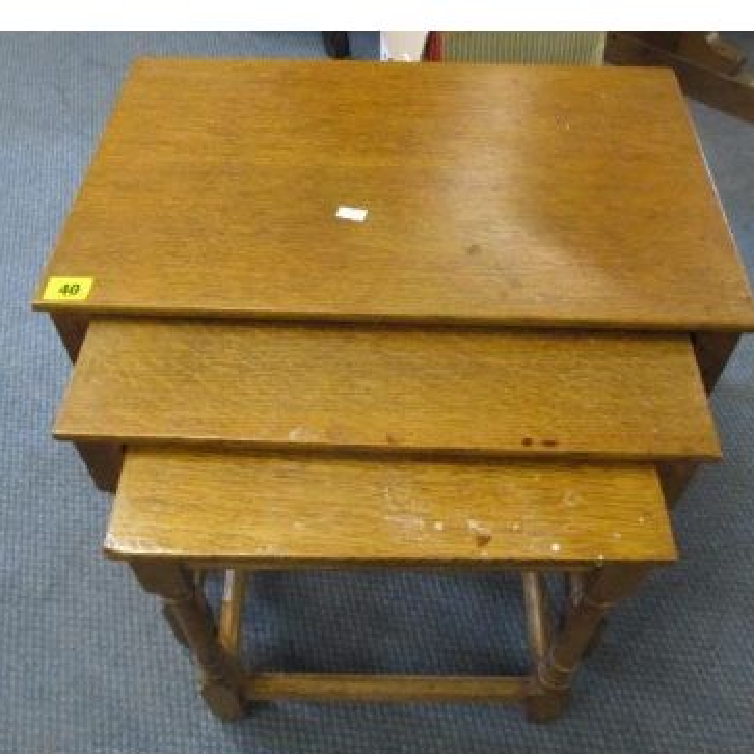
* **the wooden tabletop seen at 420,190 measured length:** 0.57 m
